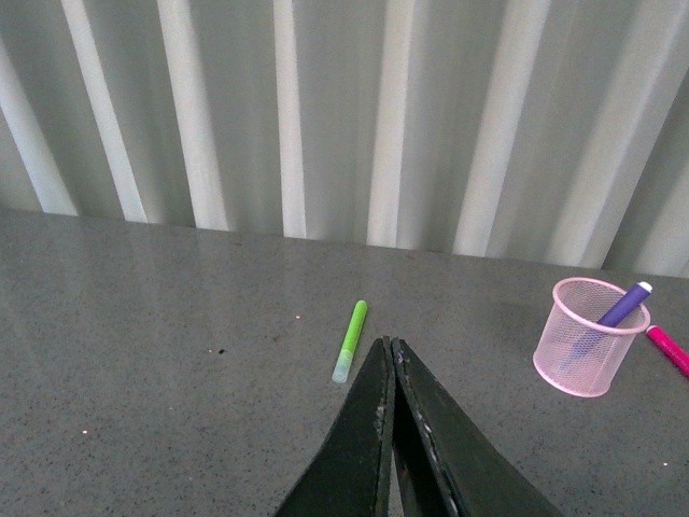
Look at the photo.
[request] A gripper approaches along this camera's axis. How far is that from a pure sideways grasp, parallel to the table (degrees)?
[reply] 30
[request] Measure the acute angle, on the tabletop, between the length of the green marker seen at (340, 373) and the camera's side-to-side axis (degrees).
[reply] 77
